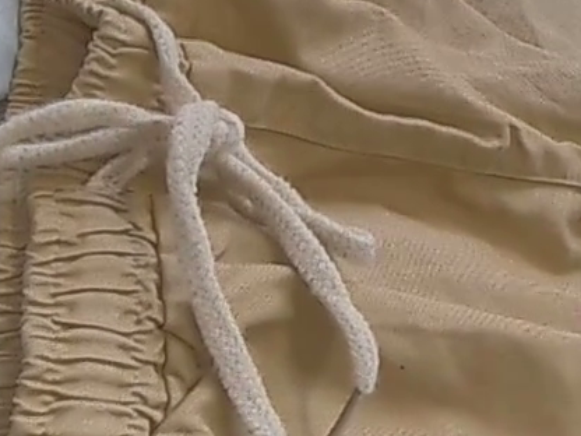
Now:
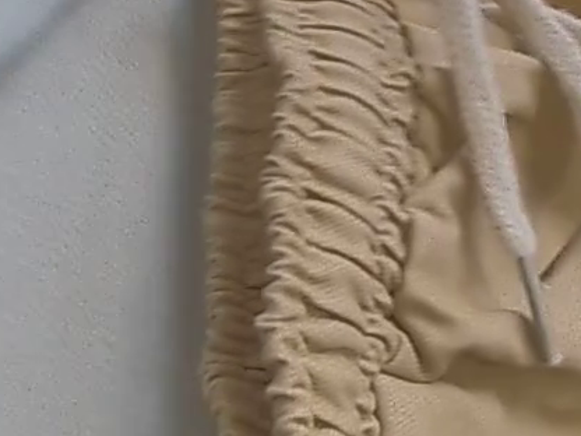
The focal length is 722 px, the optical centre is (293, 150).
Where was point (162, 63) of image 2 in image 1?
out of view
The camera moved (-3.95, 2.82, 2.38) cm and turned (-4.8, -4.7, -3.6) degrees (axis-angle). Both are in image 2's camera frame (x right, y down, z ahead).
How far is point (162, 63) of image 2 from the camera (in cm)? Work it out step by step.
Same point in image 1: out of view, so can't triangulate
Depth ≈ 13.1 cm
